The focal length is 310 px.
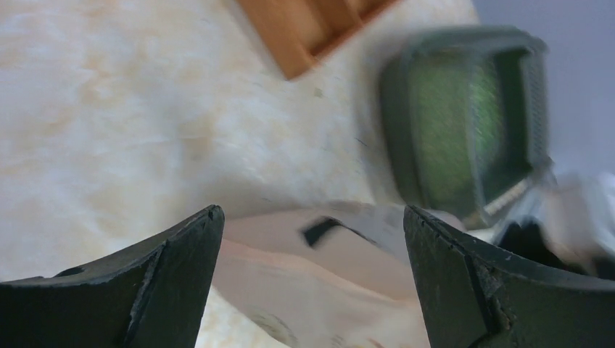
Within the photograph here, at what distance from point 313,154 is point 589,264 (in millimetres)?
262

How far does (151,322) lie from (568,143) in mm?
850

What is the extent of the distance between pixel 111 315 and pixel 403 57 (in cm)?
37.3

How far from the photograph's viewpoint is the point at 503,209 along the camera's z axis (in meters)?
0.457

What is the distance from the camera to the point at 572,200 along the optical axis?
16.5 cm

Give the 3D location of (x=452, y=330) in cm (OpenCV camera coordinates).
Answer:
(4.4, 5.0, 9.8)

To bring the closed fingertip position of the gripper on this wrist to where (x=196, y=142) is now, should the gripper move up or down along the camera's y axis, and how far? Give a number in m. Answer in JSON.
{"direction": "up", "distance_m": 0.049}

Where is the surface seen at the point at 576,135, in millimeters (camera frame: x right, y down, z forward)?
(556, -82, 654)

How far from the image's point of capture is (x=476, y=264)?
0.277ft

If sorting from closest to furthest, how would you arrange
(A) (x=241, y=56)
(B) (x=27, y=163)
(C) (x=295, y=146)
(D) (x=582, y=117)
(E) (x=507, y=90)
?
(B) (x=27, y=163) < (A) (x=241, y=56) < (C) (x=295, y=146) < (E) (x=507, y=90) < (D) (x=582, y=117)

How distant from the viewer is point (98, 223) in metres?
0.251

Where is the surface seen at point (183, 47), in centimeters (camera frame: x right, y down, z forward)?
(-11.9, -11.7, 28.7)

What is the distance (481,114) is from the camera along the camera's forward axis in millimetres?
559

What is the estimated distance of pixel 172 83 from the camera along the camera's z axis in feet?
0.925

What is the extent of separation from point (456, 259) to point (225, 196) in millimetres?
251

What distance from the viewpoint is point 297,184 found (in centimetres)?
35.5

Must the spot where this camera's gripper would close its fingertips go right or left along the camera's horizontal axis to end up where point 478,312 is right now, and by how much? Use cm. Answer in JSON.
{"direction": "right", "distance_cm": 4.4}

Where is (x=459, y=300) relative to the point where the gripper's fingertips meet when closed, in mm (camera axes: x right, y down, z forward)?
(44, 18, -57)

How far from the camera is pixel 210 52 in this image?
0.302 m

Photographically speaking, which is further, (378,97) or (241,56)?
(378,97)

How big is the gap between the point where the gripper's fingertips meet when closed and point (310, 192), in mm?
215

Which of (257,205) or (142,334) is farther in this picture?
(257,205)

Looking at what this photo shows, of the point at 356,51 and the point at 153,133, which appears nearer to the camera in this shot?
the point at 153,133

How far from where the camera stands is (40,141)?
0.231 metres

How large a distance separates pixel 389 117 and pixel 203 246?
13.09 inches

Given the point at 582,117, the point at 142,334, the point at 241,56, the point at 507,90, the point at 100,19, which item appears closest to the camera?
the point at 142,334

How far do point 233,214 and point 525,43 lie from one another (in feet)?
1.580
